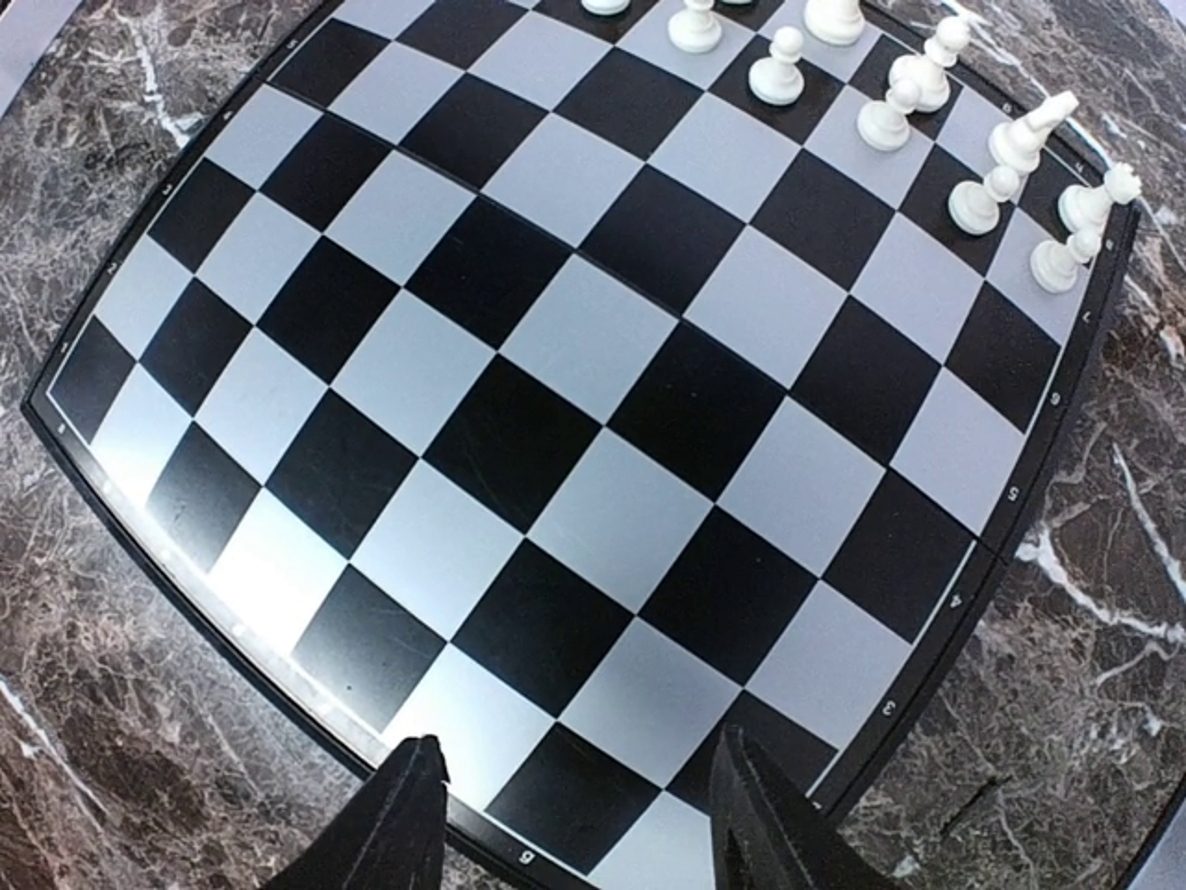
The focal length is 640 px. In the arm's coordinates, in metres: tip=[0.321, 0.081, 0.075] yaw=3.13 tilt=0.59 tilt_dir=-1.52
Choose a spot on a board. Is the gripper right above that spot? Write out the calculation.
Board: pixel (575, 412)
Where the gripper would land: (586, 698)
Error right in the image: about -0.003 m
Error up in the image: about 0.068 m
Image right, in the arm's axes = (cos(yaw), sin(yaw)) = (cos(3.13), sin(3.13)) = (-1.000, 0.012)
Image up, in the arm's axes = (-sin(yaw), cos(yaw)) = (-0.012, -1.000)
Move = error right * image right + error up * image up = -0.003 * (-1.000, 0.012) + 0.068 * (-0.012, -1.000) = (0.002, -0.068) m
New position = tip + move = (0.321, 0.081) + (0.002, -0.068) = (0.323, 0.013) m
Distance to move = sqrt(0.002^2 + (-0.068)^2) = 0.068 m
Lined up (within 0.02 m)? 0.068 >= 0.02, so no
